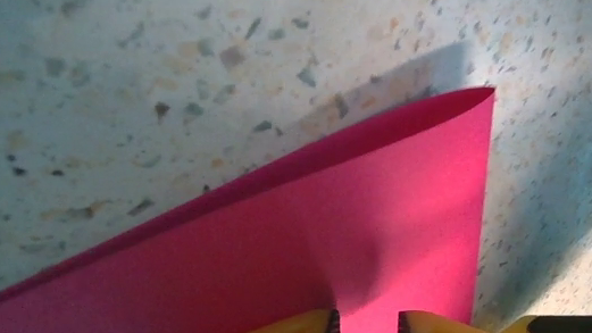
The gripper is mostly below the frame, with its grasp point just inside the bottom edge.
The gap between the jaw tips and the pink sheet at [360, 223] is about 25 mm.
